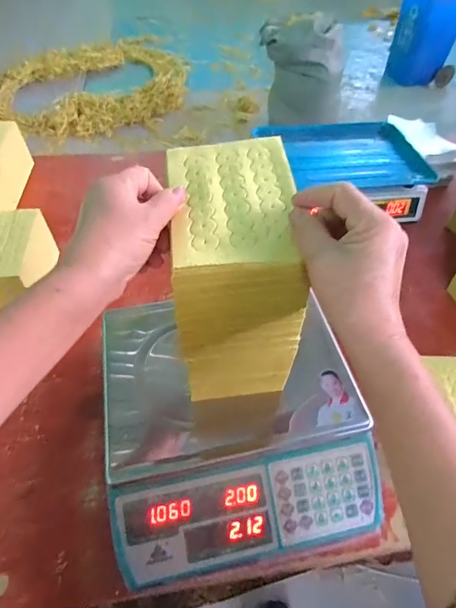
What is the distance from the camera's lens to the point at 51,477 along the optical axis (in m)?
0.48

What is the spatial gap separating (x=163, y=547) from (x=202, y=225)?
33.3 centimetres

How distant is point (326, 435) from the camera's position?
428 mm

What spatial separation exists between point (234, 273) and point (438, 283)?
1.852 ft

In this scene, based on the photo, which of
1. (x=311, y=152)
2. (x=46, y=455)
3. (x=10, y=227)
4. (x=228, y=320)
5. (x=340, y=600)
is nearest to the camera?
(x=228, y=320)

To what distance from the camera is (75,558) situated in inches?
16.93

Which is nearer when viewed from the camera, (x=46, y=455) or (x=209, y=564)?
(x=209, y=564)

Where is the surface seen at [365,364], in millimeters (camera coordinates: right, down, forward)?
(95, 42, 261)

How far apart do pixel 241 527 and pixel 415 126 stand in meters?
0.94

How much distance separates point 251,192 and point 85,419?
1.260 ft

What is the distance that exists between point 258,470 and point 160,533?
121 millimetres

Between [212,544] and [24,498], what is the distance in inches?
9.55

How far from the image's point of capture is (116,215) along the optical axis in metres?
0.28

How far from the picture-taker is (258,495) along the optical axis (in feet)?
1.36

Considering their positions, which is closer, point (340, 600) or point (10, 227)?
point (10, 227)

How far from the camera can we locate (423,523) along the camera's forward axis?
0.25 metres

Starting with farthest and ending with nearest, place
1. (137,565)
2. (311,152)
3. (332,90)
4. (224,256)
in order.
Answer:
(332,90) > (311,152) > (137,565) > (224,256)

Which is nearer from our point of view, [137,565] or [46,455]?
[137,565]

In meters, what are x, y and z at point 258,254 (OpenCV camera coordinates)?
(0.024, -0.039, 0.301)

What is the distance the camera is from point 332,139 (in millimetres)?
830

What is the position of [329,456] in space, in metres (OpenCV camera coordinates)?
(0.115, 0.173, 0.430)

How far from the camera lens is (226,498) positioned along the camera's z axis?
41.2cm

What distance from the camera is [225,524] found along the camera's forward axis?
1.334 feet
